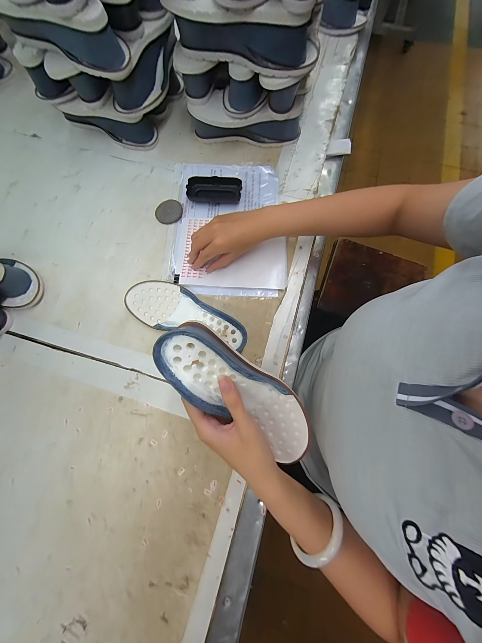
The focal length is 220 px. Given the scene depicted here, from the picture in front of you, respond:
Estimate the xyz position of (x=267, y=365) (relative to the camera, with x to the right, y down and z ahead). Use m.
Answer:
(0.047, 0.076, 0.389)

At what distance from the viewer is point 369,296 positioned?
68.8cm

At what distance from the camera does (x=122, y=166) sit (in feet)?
1.665

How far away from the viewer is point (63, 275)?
1.457 feet

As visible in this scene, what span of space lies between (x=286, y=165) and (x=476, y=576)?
612 millimetres

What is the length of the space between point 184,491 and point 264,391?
222mm

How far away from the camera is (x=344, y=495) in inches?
7.93

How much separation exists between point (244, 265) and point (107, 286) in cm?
27.1

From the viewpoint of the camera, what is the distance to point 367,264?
0.720m

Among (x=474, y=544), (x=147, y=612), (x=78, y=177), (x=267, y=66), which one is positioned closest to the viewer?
(x=474, y=544)

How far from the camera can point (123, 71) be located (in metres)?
0.389

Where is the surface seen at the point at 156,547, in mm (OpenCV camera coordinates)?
(-126, 335, 333)

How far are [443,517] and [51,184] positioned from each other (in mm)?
769

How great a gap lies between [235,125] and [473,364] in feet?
1.823

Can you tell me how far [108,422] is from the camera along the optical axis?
37.6 centimetres

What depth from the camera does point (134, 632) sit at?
31.0 cm

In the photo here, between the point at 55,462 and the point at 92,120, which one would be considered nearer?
the point at 55,462

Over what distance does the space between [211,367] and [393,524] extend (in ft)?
0.635

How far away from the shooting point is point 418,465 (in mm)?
162

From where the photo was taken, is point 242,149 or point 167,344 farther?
point 242,149

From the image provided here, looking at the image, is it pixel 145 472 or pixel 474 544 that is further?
pixel 145 472

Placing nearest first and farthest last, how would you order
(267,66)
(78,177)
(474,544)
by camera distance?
(474,544) < (267,66) < (78,177)

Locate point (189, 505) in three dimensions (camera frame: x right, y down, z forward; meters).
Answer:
(-0.080, 0.283, 0.346)
